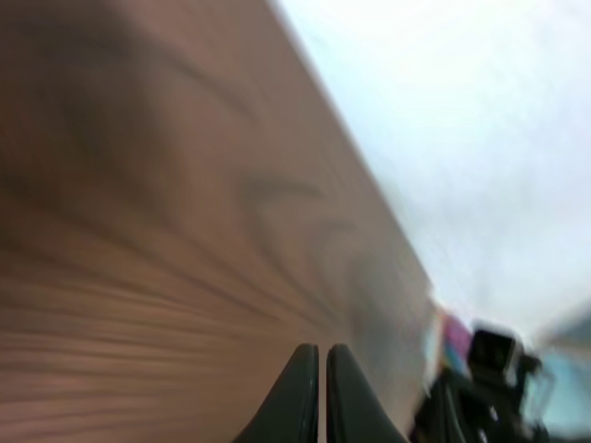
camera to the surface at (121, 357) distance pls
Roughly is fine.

Roughly 15 cm.

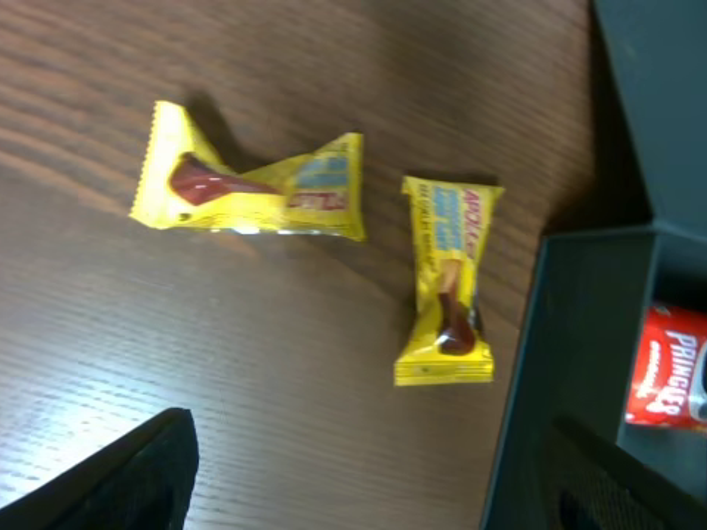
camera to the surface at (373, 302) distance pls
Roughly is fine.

Roughly 26 cm.

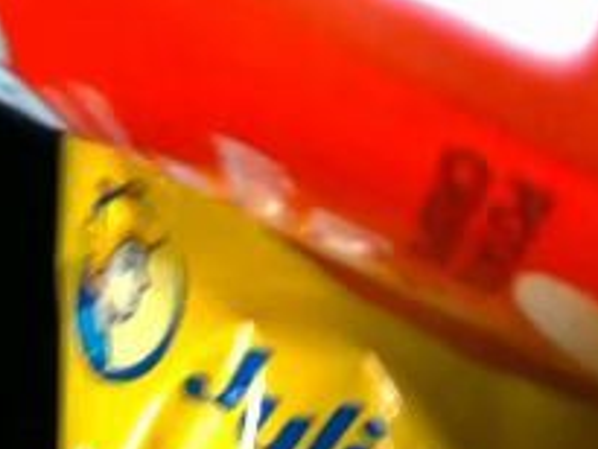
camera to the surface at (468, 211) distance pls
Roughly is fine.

Roughly 5 cm.

